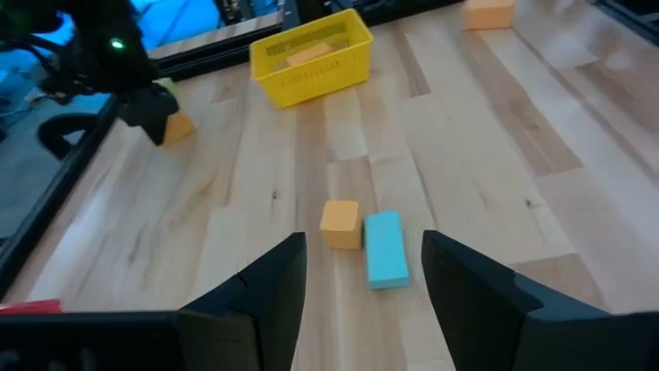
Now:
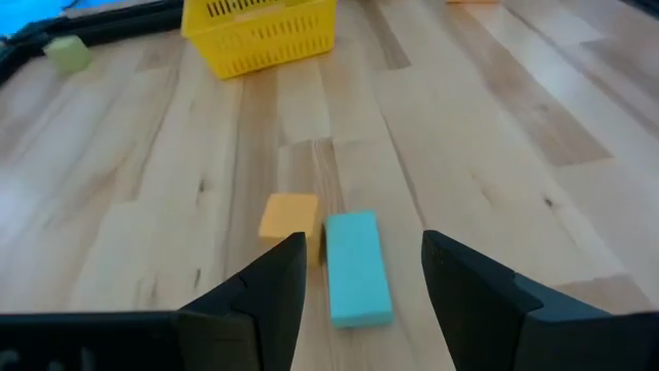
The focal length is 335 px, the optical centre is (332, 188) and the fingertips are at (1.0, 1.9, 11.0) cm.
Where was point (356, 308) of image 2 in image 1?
[385, 275]
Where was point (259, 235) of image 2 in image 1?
[320, 230]
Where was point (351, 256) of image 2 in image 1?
[382, 242]
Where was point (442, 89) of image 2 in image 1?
[455, 113]
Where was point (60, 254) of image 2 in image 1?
[183, 245]
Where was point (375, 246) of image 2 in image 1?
[398, 236]
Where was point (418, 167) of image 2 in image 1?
[433, 178]
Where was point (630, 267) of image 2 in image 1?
[581, 249]
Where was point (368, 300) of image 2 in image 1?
[392, 271]
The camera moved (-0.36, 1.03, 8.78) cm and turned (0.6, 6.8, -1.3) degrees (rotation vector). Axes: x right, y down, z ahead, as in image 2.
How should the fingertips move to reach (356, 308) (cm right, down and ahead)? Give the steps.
Match in image 1: (385, 275)
Lens distortion: small
With the camera's turn undone = (385, 275) rotated by (-0.6, -6.8, 1.3) degrees = (343, 278)
Parallax in y = 278 - 308 = -30 px
Pixels from centre = 278 - 188 = 90 px
Depth = (focal length * move down - pixels from centre * move ahead) / parallax = (335 * 1.03 - 90 * 8.78) / (-30) = (345.05 - 790.2) / (-30) = -445.15 / (-30) = 14.8 cm
Right of the camera = (x - centre x) * depth / focal length = (356 - 332) * 14.8 / 335 = 1.1 cm
Down from the camera = (y - centre y) * depth / focal length = (308 - 188) * 14.8 / 335 = 5.3 cm
From the fingertips = (right, down, depth) - fingertips = (1.1, 5.3, 14.8) - (1.0, 1.9, 11.0) = (0.1, 3.4, 3.8) cm
Between the fingers? no
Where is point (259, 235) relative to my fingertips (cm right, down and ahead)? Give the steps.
Match in image 1: (320, 230)
Lens distortion: small
With the camera's turn undone = (320, 230) rotated by (-0.6, -6.8, 1.3) degrees = (279, 233)
Parallax in x = 279 - 259 = 20 px
Pixels from centre = 279 - 332 = -53 px
Depth = (focal length * move right - pixels from centre * move ahead) / parallax = (335 * (-0.36) - (-53) * 8.78) / 20 = (-120.6 - (-465.34)) / 20 = 344.74 / 20 = 17.2 cm
Right of the camera = (x - centre x) * depth / focal length = (259 - 332) * 17.2 / 335 = -3.7 cm
Down from the camera = (y - centre y) * depth / focal length = (235 - 188) * 17.2 / 335 = 2.4 cm
From the fingertips = (right, down, depth) - fingertips = (-3.7, 2.4, 17.2) - (1.0, 1.9, 11.0) = (-4.7, 0.5, 6.2) cm
Between the fingers? no
